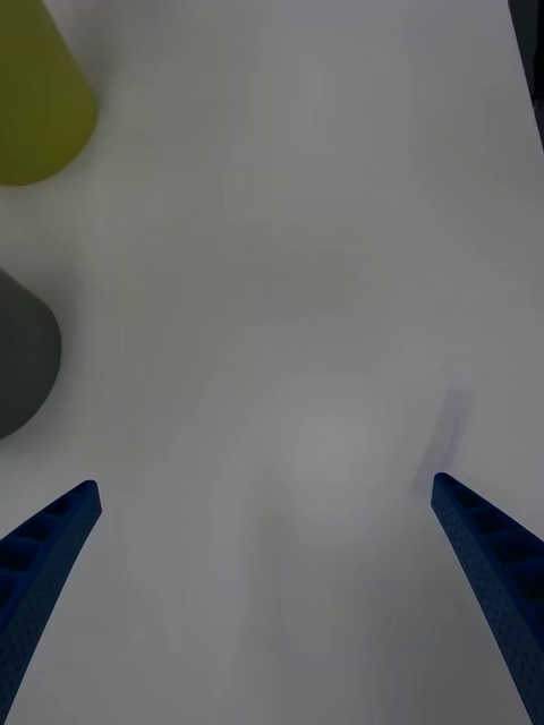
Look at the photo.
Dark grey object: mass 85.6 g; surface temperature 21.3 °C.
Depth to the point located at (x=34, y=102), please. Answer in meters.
0.419 meters
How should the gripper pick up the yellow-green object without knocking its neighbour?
Approach it from the side away from the dark grey object and close the fingers gently.
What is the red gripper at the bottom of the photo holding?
The gripper is blue, and it's holding nothing.
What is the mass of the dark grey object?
85.6 g
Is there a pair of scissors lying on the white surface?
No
